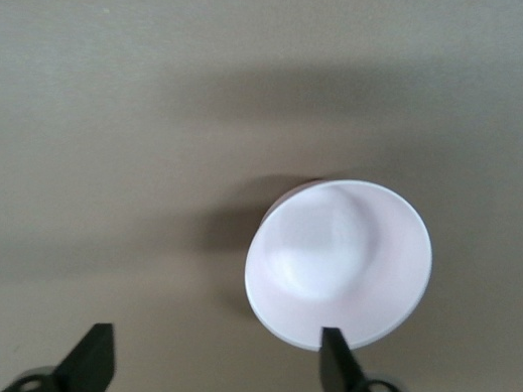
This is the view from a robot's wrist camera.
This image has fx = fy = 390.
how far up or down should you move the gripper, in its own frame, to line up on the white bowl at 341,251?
Around 0.7 inches up, I think.

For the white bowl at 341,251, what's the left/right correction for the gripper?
3.2 inches to the right to line up with the white bowl at 341,251.

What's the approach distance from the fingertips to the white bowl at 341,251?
About 4.6 inches.

